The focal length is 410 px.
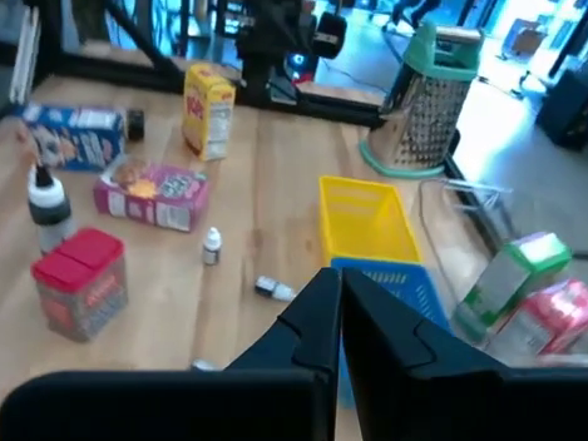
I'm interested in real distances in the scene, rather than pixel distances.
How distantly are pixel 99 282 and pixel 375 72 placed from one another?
3.135m

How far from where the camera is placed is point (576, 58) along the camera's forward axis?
348.5 centimetres

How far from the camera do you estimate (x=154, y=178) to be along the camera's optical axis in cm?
50.7

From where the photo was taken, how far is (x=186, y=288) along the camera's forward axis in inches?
17.45

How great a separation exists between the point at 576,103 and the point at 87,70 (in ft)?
10.892

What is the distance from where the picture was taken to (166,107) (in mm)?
731

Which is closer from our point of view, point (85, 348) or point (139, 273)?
point (85, 348)

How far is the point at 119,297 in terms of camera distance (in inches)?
15.50

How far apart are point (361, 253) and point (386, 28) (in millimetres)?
3852

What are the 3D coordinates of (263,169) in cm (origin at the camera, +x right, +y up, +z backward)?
(-4.7, 7.9, -64.2)

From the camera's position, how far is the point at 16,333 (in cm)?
37.0

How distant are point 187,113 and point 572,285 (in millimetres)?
539

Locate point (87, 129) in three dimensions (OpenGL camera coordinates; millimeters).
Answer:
(-256, 112, -511)

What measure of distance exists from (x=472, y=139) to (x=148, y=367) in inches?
118.42

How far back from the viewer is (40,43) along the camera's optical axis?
0.690 meters

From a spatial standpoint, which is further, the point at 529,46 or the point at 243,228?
the point at 529,46

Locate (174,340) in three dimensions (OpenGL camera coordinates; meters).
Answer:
(-0.115, -0.116, -0.395)

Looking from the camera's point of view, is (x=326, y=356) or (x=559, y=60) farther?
(x=559, y=60)

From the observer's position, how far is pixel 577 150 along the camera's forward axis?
314.9 cm

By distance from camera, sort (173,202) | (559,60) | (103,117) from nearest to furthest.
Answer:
(173,202)
(103,117)
(559,60)

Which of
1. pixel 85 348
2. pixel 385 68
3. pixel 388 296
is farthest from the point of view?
pixel 385 68

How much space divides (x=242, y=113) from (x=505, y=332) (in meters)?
0.579

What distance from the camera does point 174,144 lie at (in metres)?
0.648
